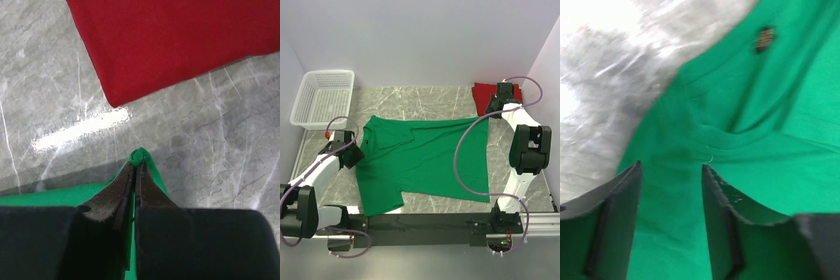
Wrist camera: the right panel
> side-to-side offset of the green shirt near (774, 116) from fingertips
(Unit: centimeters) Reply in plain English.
The side offset from the fingertips to the green shirt near (774, 116) works out to 8.5 centimeters right.
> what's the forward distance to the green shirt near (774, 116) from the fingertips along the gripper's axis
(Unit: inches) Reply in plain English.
The approach-axis offset between the TCP and the green shirt near (774, 116) is 2.3 inches.
